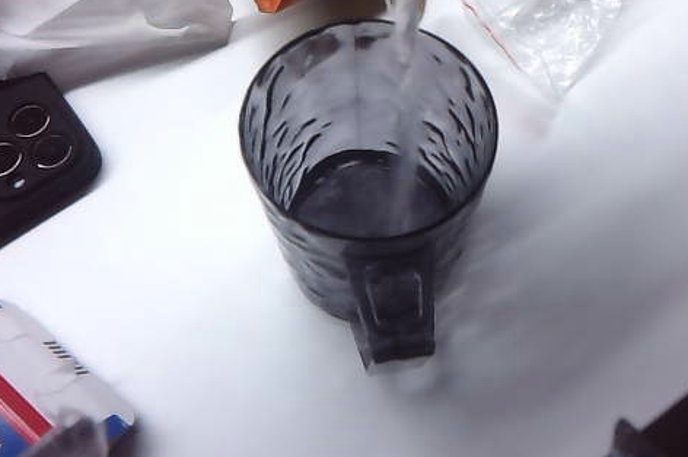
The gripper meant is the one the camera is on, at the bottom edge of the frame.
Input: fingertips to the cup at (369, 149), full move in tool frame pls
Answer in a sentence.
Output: Move 1.1 cm left, 4.3 cm down and 18.4 cm forward.
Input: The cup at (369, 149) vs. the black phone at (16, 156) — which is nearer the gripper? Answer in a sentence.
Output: It's the cup.
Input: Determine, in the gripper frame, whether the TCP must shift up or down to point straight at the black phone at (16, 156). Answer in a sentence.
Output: Move down.
